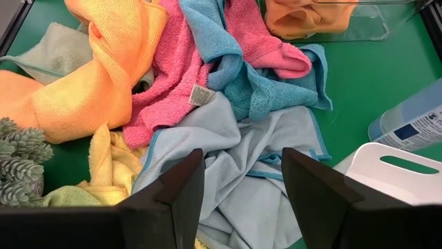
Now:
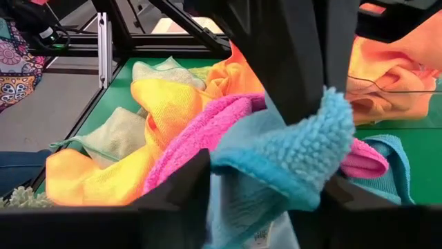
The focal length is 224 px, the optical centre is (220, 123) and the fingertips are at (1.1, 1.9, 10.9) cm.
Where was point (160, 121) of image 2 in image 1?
[105, 29]
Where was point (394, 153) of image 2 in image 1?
[318, 59]
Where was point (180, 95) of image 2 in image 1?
[123, 4]
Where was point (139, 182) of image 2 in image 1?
[92, 92]
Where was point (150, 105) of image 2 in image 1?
[92, 13]
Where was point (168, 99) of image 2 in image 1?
[111, 8]
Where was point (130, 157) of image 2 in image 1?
[77, 71]
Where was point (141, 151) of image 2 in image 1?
[89, 64]
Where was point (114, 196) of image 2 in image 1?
[67, 108]
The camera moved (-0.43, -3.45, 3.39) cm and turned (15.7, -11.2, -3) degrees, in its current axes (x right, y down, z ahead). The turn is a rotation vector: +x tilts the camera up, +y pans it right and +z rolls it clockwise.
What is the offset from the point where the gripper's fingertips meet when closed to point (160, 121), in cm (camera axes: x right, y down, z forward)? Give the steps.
Same point in image 1: (105, 29)
Lens distortion: small
With the camera's turn undone = (105, 29) rotated by (-15.7, 11.2, 3) degrees = (165, 95)
Disparity in y = 95 - 121 = -26 px
Pixels from centre = 95 - 123 = -28 px
Depth = (focal length * move down - pixels from centre * move ahead) / disparity = (224 * (-3.45) - (-28) * 3.39) / (-26) = (-772.8 - (-94.92)) / (-26) = -677.88 / (-26) = 26.1 cm
Right of the camera = (x - centre x) * depth / focal length = (160 - 220) * 26.1 / 224 = -7.0 cm
Down from the camera = (y - centre y) * depth / focal length = (121 - 123) * 26.1 / 224 = -0.2 cm
From the fingertips = (right, down, depth) - fingertips = (-7.0, -0.2, 26.1) - (1.1, 1.9, 10.9) = (-8.1, -2.1, 15.2) cm
Between the fingers? no
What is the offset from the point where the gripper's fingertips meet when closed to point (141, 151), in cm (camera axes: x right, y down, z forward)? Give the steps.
Same point in image 1: (89, 64)
Lens distortion: small
With the camera's turn undone = (89, 64) rotated by (-15.7, 11.2, 3) degrees = (147, 124)
Disparity in y = 124 - 151 = -27 px
Pixels from centre = 124 - 123 = 1 px
Depth = (focal length * move down - pixels from centre * move ahead) / disparity = (224 * (-3.45) - 1 * 3.39) / (-27) = (-772.8 - 3.39) / (-27) = -776.19 / (-27) = 28.7 cm
Right of the camera = (x - centre x) * depth / focal length = (141 - 220) * 28.7 / 224 = -10.1 cm
Down from the camera = (y - centre y) * depth / focal length = (151 - 123) * 28.7 / 224 = 3.6 cm
From the fingertips = (right, down, depth) - fingertips = (-10.1, 3.6, 28.7) - (1.1, 1.9, 10.9) = (-11.2, 1.7, 17.8) cm
Between the fingers? no
